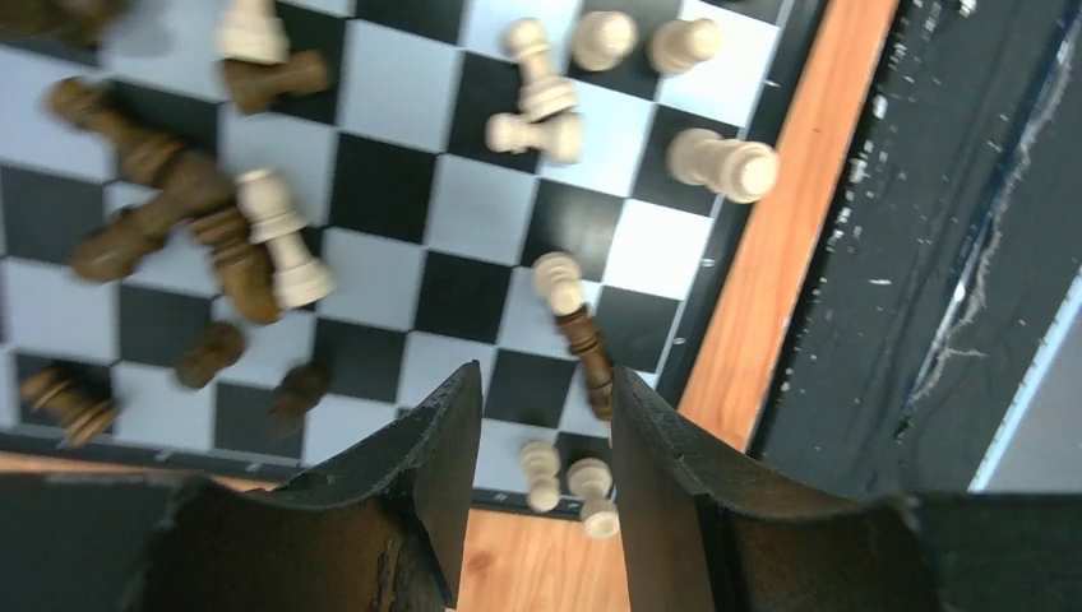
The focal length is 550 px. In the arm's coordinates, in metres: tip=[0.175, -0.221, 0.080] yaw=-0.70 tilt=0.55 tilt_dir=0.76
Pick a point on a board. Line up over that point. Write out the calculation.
Board: pixel (438, 213)
Where the gripper would land: (535, 310)
Offset right in the image ≈ -0.032 m
Offset up in the image ≈ 0.035 m
Image right, in the arm's axes = (cos(yaw), sin(yaw)) = (cos(-0.70), sin(-0.70)) = (0.765, -0.644)
Image up, in the arm's axes = (-sin(yaw), cos(yaw)) = (0.644, 0.765)
Move = offset right × image right + offset up × image up = -0.032 × (0.765, -0.644) + 0.035 × (0.644, 0.765) = (-0.002, 0.047) m
Target = tip + move = (0.175, -0.221) + (-0.002, 0.047) = (0.173, -0.174) m
Distance to move = √((-0.002)² + 0.047²) = 0.047 m
Lined up before the move (within 0.02 m)? 0.047 ≥ 0.02, so no
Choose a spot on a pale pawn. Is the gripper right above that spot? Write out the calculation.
Pale pawn: pixel (512, 134)
Where the gripper would land: (535, 310)
Offset right in the image ≈ -0.008 m
Offset up in the image ≈ 0.061 m
Image right, in the arm's axes = (cos(yaw), sin(yaw)) = (cos(-0.70), sin(-0.70)) = (0.765, -0.644)
Image up, in the arm's axes = (-sin(yaw), cos(yaw)) = (0.644, 0.765)
Move = offset right × image right + offset up × image up = -0.008 × (0.765, -0.644) + 0.061 × (0.644, 0.765) = (0.033, 0.052) m
Target = tip + move = (0.175, -0.221) + (0.033, 0.052) = (0.208, -0.169) m
Distance to move = √(0.033² + 0.052²) = 0.062 m
Lined up (within 0.02 m)? 0.062 ≥ 0.02, so no
